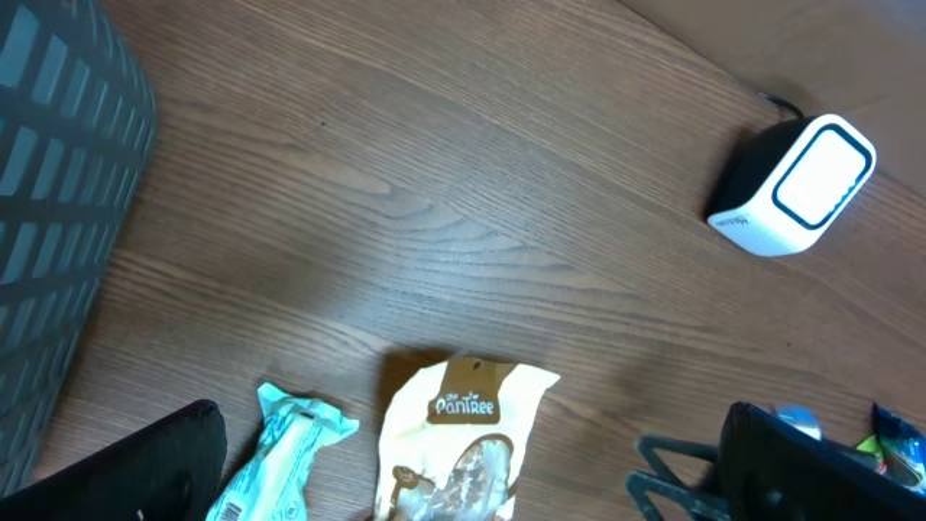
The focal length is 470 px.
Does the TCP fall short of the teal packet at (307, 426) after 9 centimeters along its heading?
Yes
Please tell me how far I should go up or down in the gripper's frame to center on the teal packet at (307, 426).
19.3 centimeters down
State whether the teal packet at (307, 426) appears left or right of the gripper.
left
